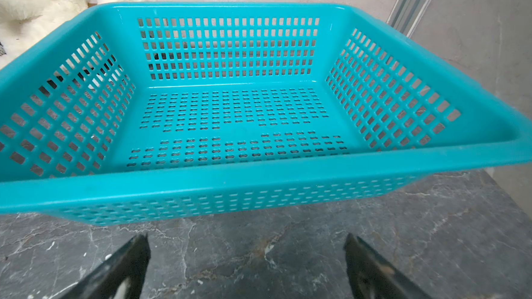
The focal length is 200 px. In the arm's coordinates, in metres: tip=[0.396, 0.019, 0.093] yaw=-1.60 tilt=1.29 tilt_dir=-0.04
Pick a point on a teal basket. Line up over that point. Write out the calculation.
Teal basket: pixel (252, 180)
Spot straight below the gripper: (245, 287)
Gap right in the picture ≈ -0.001 m
Gap up in the picture ≈ 0.020 m
Picture right, in the arm's axes = (cos(yaw), sin(yaw)) = (cos(-1.60), sin(-1.60)) = (-0.029, -1.000)
Picture up, in the arm's axes = (-sin(yaw), cos(yaw)) = (1.000, -0.029)
Move = gap right × picture right + gap up × picture up = -0.001 × (-0.029, -1.000) + 0.020 × (1.000, -0.029) = (0.020, 0.000) m
Goal = tip + move = (0.396, 0.019) + (0.020, 0.000) = (0.416, 0.019) m
Length of the move = √(0.020² + 0.000²) = 0.02000 m
Lined up already (within 0.02 m)? 0.02000 ≥ 0.02, so no
